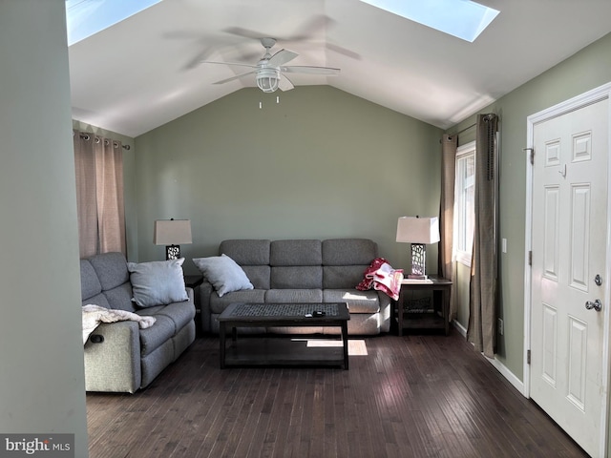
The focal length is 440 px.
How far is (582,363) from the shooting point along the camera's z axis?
2.58 metres

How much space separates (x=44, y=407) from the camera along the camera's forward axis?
3.73ft

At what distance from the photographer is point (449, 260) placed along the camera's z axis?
5043mm

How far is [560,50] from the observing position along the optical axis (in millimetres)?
2580

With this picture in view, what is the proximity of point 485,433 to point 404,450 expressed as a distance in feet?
1.89

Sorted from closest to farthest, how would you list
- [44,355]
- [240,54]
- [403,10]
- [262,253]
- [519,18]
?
[44,355] → [519,18] → [403,10] → [240,54] → [262,253]

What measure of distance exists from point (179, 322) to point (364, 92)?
3307mm

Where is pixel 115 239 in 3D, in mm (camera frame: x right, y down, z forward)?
(-2105, 121, 4879)

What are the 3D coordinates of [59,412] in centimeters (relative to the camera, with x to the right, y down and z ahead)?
(-67, 50, 120)

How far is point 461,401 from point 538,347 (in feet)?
2.18

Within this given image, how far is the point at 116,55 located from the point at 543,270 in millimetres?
3522

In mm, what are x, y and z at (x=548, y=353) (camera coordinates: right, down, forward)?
(1639, 840, 2979)

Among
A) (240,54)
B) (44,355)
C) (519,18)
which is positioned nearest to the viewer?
(44,355)

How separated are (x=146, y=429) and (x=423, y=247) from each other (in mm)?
3403

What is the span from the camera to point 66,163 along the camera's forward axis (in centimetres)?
126

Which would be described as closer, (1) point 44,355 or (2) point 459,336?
(1) point 44,355

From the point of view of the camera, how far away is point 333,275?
5.27 m

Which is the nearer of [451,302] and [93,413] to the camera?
[93,413]

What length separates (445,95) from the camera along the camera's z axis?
419 centimetres

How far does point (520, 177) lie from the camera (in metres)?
3.33

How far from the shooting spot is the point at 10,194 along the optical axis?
104 centimetres

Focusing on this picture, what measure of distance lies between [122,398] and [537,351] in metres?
3.04

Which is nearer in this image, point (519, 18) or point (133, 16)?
point (519, 18)
